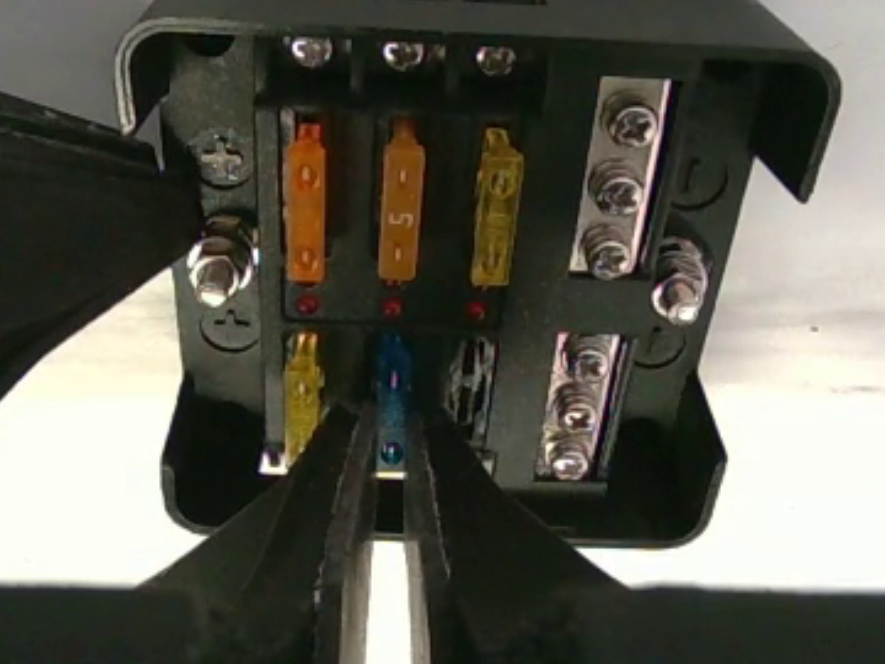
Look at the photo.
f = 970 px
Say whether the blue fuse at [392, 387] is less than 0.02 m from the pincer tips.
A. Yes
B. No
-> A
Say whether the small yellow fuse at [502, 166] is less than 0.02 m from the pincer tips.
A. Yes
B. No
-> B
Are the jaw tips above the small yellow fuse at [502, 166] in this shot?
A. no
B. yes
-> A
